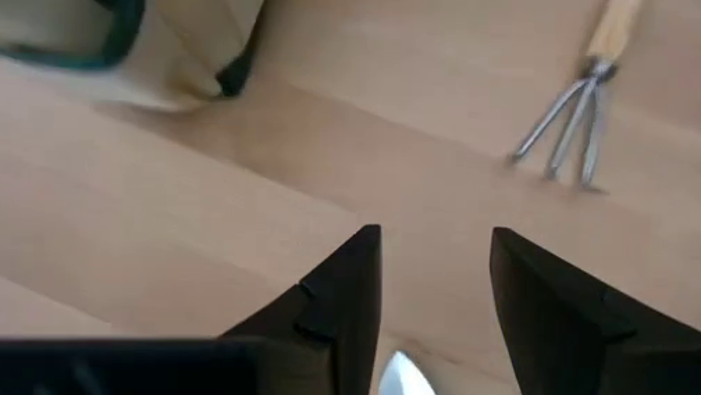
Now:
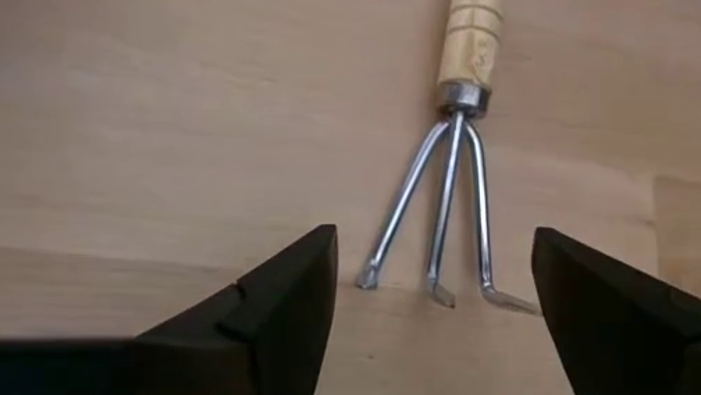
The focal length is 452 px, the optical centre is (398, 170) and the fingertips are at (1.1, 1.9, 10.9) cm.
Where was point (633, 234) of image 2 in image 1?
out of view
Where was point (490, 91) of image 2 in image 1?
[618, 66]
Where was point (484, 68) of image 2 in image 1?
[618, 51]
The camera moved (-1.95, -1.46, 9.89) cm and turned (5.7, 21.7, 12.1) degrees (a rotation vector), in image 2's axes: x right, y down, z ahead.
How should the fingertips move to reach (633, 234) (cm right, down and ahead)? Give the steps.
Same point in image 1: out of view, so can't triangulate
Depth ≈ 14.9 cm
Right of the camera = (x - centre x) · depth / focal length = (633 - 398) · 14.9 / 452 = 7.7 cm
Down from the camera = (y - centre y) · depth / focal length = (234 - 170) · 14.9 / 452 = 2.1 cm
From the fingertips = (right, down, depth) - fingertips = (7.7, 2.1, 14.9) - (1.1, 1.9, 10.9) = (6.6, 0.2, 4.0) cm
Between the fingers? no
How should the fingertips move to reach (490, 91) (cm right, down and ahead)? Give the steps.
Same point in image 1: (618, 66)
Lens distortion: small
Corrected for the turn = (618, 66) rotated by (-5.7, -21.7, -12.1) degrees = (412, 98)
Disparity in x = 412 - 490 = -78 px
Pixels from centre = 412 - 398 = 14 px
Depth = (focal length · move right - pixels from centre · move ahead) / disparity = (452 · (-1.95) - 14 · 9.89) / (-78) = (-881.4 - 138.46) / (-78) = -1019.86 / (-78) = 13.1 cm
Right of the camera = (x - centre x) · depth / focal length = (490 - 398) · 13.1 / 452 = 2.7 cm
Down from the camera = (y - centre y) · depth / focal length = (91 - 170) · 13.1 / 452 = -2.3 cm
From the fingertips = (right, down, depth) - fingertips = (2.7, -2.3, 13.1) - (1.1, 1.9, 10.9) = (1.6, -4.2, 2.2) cm
Between the fingers? no
